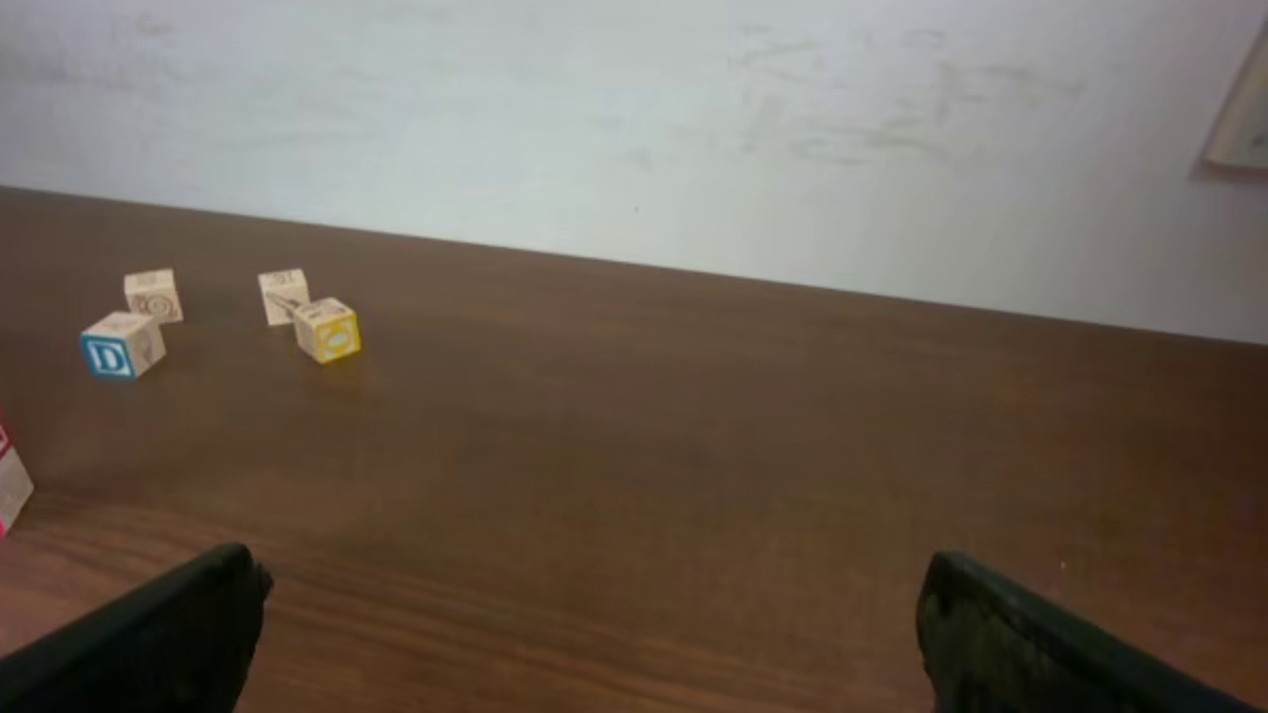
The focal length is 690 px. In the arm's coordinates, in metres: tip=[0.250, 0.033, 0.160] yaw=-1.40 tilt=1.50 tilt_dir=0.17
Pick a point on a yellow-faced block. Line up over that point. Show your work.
Yellow-faced block: pixel (323, 319)
Going straight down, the gripper lands: below the image
Error right in the image: about -0.168 m
Error up in the image: about 0.330 m
Image right, in the arm's axes = (cos(yaw), sin(yaw)) = (cos(-1.40), sin(-1.40)) = (0.170, -0.985)
Image up, in the arm's axes = (-sin(yaw), cos(yaw)) = (0.985, 0.170)
Move = error right * image right + error up * image up = -0.168 * (0.170, -0.985) + 0.330 * (0.985, 0.170) = (0.296, 0.222) m
New position = tip + move = (0.250, 0.033) + (0.296, 0.222) = (0.546, 0.255) m
Distance to move = sqrt(0.296^2 + 0.222^2) = 0.370 m
Already lined up (within 0.02 m)? 0.370 >= 0.02, so no
